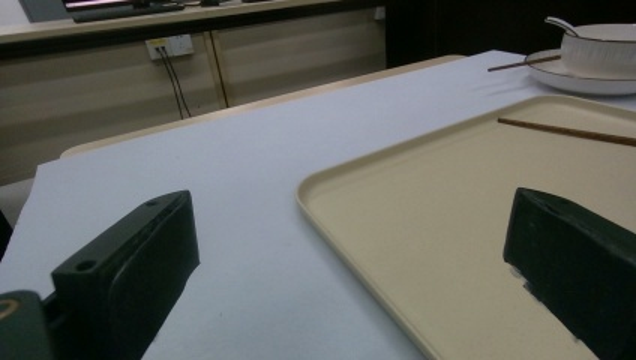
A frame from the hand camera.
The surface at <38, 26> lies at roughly 1212 millimeters from the camera.
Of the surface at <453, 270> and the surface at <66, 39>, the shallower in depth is the surface at <453, 270>.
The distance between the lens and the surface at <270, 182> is 317 millimeters.
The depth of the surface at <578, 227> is 72 millimeters.
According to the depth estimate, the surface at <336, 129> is 404 millimeters from the camera.
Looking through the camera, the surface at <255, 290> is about 211 millimeters away.
